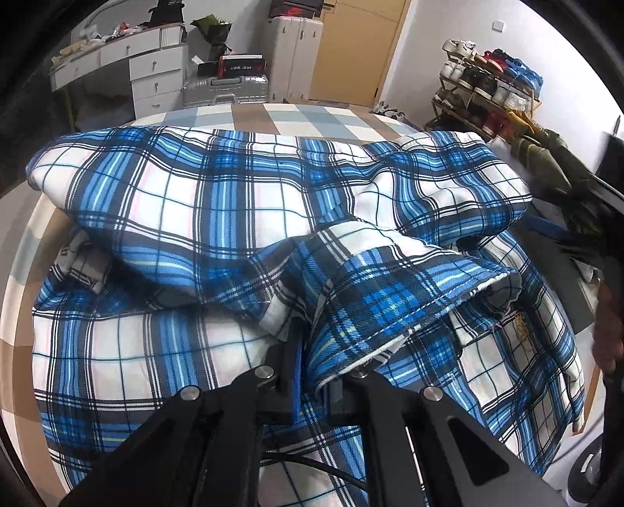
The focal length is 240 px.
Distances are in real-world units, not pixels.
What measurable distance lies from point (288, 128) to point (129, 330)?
310mm

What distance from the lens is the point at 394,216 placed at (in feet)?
0.524

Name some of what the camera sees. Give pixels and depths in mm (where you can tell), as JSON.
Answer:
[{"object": "sleeve cuff", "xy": [421, 304], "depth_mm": 82}, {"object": "silver suitcase", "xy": [226, 90], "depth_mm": 892}, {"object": "shoe rack", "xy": [491, 86]}]

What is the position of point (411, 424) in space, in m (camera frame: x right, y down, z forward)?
(0.031, 0.051, 0.061)

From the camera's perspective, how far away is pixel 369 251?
0.099 m

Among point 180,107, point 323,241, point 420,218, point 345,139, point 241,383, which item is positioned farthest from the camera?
point 180,107

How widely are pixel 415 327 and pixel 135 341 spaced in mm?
138

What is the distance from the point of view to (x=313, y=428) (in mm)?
101

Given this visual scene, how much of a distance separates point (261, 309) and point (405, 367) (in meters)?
0.090

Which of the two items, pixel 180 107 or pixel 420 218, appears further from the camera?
pixel 180 107

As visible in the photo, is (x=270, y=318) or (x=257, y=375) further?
(x=270, y=318)

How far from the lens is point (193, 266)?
0.398ft

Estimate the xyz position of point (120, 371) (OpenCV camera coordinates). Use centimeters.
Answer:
(-10.4, 5.7, 8.9)

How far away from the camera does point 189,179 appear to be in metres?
0.143

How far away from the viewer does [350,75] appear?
1491 millimetres

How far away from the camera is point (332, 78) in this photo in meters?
1.494

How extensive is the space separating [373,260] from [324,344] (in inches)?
1.52

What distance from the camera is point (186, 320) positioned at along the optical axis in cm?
11.7
